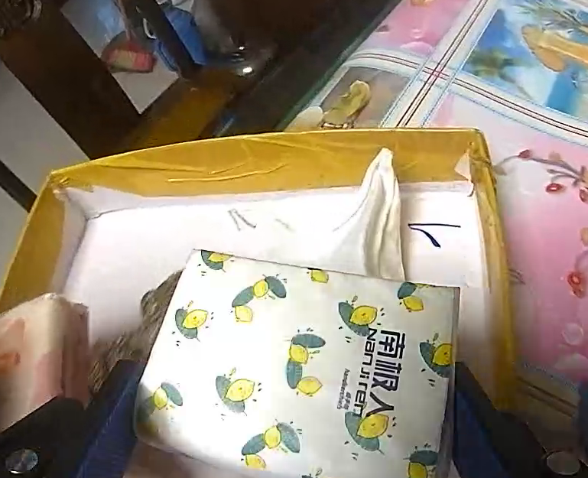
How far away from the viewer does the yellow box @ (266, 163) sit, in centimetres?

22.4 cm

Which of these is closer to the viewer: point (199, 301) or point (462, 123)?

point (199, 301)

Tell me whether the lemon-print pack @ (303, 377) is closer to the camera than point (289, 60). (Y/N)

Y

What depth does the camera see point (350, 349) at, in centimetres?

10.5 cm

